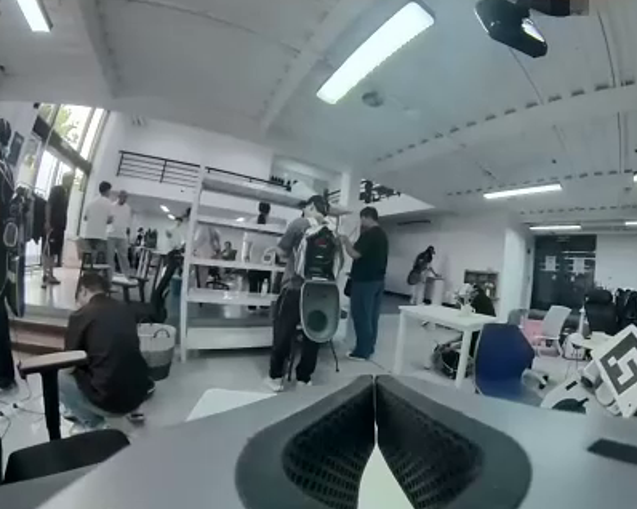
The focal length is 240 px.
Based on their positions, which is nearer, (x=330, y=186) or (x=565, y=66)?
(x=565, y=66)

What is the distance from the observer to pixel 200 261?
2402mm

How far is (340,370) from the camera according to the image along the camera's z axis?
2.388 meters

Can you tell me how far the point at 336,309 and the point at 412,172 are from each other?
3.152 metres

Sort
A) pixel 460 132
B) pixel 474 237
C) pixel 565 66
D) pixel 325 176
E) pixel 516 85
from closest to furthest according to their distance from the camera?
pixel 565 66
pixel 516 85
pixel 460 132
pixel 474 237
pixel 325 176

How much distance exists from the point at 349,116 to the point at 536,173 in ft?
10.105

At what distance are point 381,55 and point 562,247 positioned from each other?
6518mm

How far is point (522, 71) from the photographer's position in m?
1.272

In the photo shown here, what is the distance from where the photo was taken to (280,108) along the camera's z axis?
2.379 meters

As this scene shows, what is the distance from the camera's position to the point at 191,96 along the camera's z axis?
2.560 meters

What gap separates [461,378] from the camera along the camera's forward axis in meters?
1.576

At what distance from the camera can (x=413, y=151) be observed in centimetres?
311.2

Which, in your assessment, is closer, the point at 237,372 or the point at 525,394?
the point at 525,394

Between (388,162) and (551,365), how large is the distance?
12.779 ft

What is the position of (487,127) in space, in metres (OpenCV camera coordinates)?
(1.808, -1.463, 2.090)

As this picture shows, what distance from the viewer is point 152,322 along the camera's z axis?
7.317 ft

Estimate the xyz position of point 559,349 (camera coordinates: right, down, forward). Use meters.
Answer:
(2.505, 1.044, 1.674)

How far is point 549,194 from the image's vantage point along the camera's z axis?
128.03 inches

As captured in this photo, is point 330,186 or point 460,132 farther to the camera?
point 330,186

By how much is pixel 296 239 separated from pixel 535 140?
303.6 centimetres

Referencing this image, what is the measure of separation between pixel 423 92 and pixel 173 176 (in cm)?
752.7

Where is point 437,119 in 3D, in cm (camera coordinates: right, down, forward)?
(130.5, -159.0, 234.8)

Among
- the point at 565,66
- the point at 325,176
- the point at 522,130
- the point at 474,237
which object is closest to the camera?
the point at 565,66
